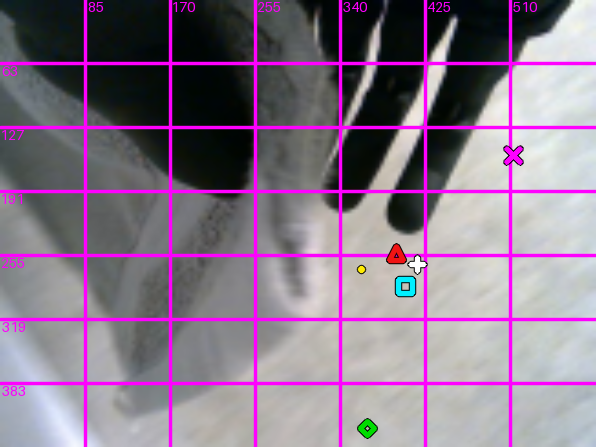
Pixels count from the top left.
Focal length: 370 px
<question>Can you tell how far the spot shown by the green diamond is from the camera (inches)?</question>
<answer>19.0 in</answer>
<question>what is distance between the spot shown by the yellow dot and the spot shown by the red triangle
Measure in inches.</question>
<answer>2.2 in</answer>
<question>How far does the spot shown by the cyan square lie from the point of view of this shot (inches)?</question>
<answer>20.4 in</answer>
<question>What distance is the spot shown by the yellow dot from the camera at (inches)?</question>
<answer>20.1 in</answer>
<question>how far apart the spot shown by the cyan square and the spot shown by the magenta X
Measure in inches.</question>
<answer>10.0 in</answer>
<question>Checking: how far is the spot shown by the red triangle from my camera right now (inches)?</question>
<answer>20.5 in</answer>
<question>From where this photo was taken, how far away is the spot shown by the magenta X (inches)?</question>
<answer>21.1 in</answer>
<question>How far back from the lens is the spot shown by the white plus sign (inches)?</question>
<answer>20.7 in</answer>
